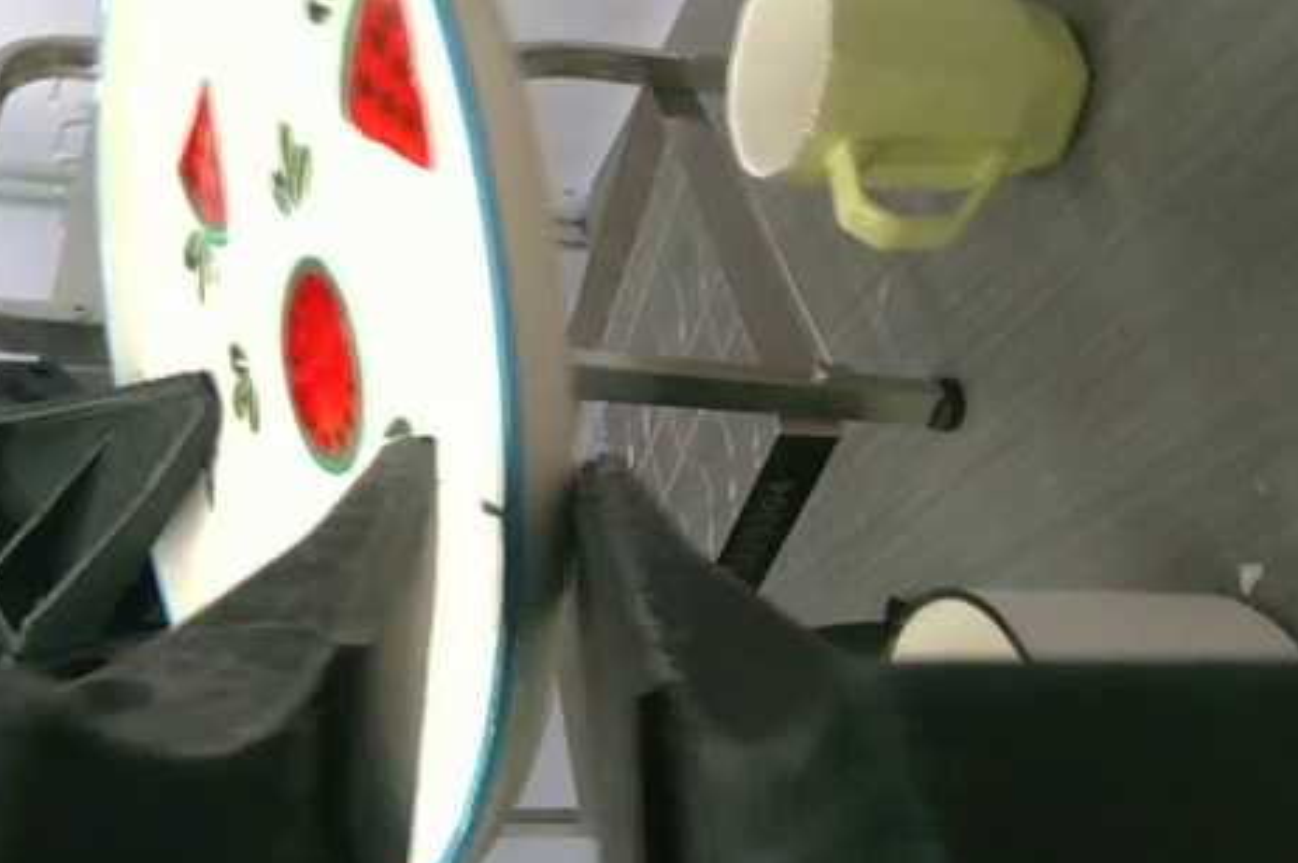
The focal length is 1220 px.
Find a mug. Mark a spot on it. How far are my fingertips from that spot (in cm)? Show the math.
Where the fingertips would meet: pixel (502, 474), depth ≈ 14.9 cm
Mug: pixel (909, 74), depth ≈ 40.7 cm
Forward = object depth − fingertip depth = 40.7 − 14.9 = 25.8 cm
Right of the fingertips ≈ 13.1 cm
Down from the fingertips ≈ -10.3 cm
Straight-line distance = √(forward² + right² + down²) = √(25.8² + 13.1² + (-10.3)²) = 30.7 cm
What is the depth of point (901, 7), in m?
0.408
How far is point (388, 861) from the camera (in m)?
0.112
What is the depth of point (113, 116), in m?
0.279
